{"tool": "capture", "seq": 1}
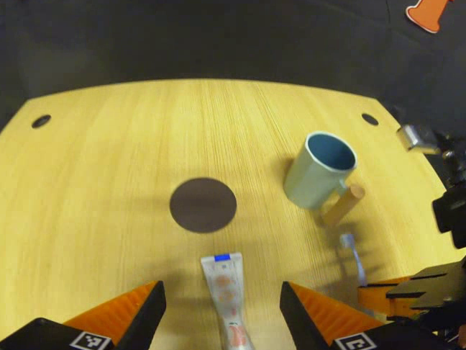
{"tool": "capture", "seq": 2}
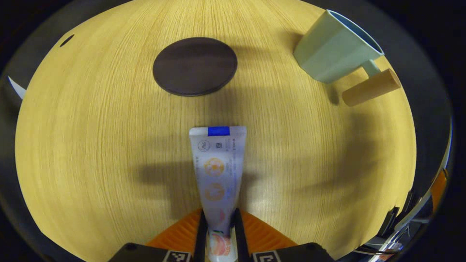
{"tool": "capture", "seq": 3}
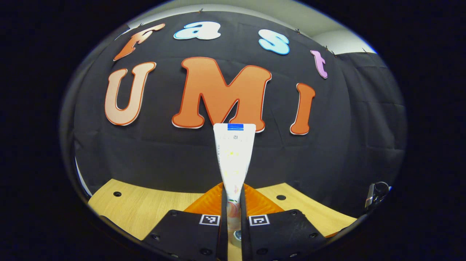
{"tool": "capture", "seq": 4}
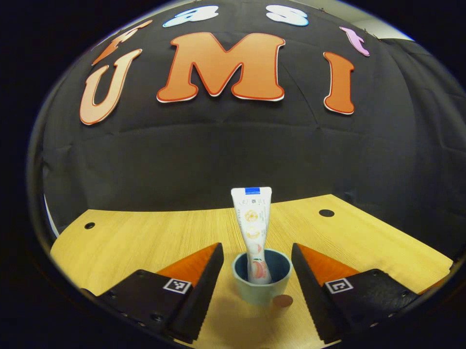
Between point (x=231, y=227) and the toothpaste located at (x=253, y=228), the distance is 31.7 cm.
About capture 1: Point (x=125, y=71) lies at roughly 55.3 cm from the camera.
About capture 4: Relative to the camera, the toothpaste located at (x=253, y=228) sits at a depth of 18.5 cm.
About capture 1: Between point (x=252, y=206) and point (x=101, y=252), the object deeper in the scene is point (x=252, y=206).
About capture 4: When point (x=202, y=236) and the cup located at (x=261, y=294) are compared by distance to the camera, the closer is the cup located at (x=261, y=294).
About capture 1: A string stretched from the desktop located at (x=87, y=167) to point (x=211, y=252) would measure 28.1 cm.
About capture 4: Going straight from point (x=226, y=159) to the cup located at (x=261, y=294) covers 42.2 cm.
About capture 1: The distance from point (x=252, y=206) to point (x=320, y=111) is 40.6 cm.
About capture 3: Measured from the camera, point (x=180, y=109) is 41.7 cm away.
